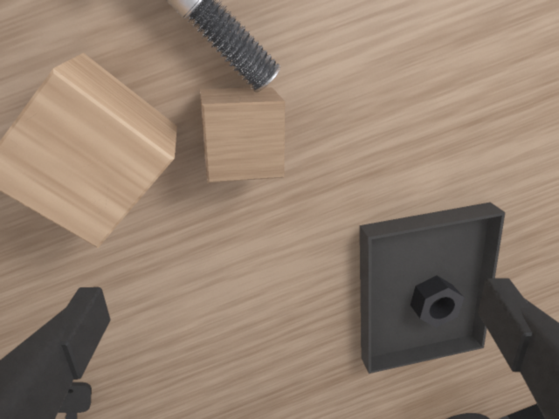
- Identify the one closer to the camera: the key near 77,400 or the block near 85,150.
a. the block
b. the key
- a.
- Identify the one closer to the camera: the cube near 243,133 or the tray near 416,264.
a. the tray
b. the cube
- b.
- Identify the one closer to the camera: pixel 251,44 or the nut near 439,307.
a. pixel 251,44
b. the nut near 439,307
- a.
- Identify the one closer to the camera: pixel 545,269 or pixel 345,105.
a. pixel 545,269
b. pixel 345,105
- b.
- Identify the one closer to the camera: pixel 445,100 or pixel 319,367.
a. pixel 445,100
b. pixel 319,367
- a.
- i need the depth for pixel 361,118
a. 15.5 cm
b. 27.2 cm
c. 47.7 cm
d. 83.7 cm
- b.
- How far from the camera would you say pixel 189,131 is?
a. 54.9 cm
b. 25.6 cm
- b.
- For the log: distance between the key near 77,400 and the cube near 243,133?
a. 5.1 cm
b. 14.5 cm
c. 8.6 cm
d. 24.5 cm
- d.
